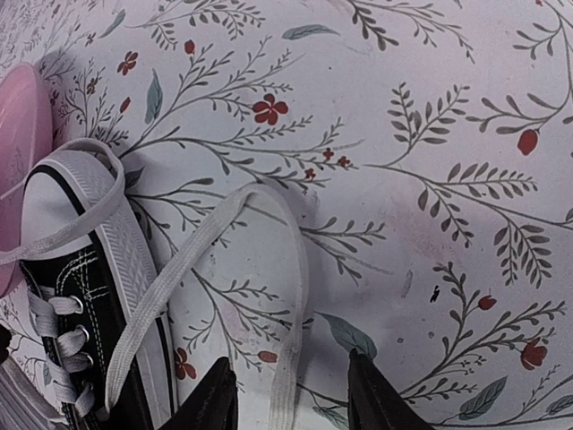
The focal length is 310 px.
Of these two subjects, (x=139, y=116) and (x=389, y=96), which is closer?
(x=389, y=96)

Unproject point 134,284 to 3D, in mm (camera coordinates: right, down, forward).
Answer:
(-64, 30, 115)

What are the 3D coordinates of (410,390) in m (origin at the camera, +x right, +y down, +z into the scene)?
(0.046, 0.067, 0.096)

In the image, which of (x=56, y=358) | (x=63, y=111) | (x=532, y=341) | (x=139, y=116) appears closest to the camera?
(x=532, y=341)

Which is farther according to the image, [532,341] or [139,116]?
[139,116]

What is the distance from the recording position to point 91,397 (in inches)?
4.11

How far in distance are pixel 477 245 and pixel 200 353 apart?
122mm

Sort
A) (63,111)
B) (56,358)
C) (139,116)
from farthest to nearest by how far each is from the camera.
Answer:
(63,111), (139,116), (56,358)

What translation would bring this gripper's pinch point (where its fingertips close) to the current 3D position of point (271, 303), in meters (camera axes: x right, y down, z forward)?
(-0.008, -0.018, 0.021)

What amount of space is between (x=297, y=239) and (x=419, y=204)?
4.6 cm

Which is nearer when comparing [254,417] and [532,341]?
[532,341]

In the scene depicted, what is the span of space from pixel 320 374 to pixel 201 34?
0.165 meters

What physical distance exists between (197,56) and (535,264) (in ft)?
0.561

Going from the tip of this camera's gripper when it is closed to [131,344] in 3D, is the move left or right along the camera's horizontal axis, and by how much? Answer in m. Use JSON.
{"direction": "left", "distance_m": 0.066}

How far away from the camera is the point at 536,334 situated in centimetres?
8.1

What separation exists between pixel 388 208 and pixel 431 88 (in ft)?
0.159

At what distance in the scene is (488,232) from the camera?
0.090 meters

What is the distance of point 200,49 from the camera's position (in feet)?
0.433

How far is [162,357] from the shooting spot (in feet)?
0.385

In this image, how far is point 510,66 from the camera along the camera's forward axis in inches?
3.44

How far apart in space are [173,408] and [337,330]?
0.092 m

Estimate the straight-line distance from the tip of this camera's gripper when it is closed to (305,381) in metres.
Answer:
0.022

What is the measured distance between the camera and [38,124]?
5.55 inches

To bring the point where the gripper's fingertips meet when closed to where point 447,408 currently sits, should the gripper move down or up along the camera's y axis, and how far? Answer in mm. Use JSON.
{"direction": "down", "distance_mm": 23}

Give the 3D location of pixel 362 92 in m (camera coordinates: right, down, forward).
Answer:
(0.028, -0.045, 0.107)

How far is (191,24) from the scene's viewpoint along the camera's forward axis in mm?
136

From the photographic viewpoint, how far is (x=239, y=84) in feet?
0.405
